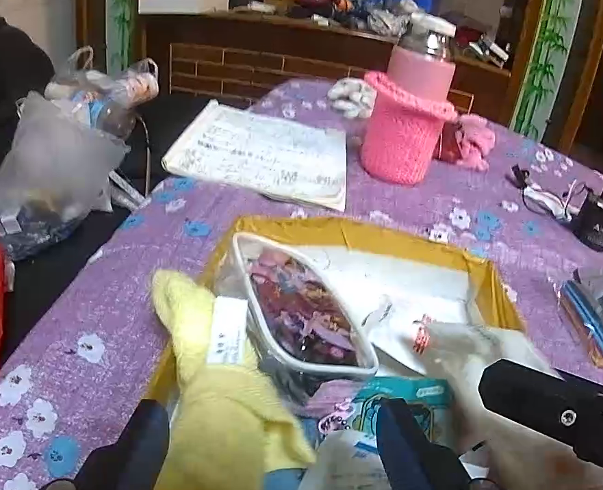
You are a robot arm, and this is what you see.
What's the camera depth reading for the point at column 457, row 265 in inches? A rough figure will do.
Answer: roughly 11 in
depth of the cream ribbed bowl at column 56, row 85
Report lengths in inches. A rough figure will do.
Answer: I don't see the cream ribbed bowl anywhere in the frame.
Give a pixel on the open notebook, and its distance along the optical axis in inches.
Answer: column 266, row 157, 16 in
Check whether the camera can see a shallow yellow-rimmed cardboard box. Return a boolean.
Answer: true
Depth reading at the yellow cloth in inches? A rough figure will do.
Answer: roughly 5 in
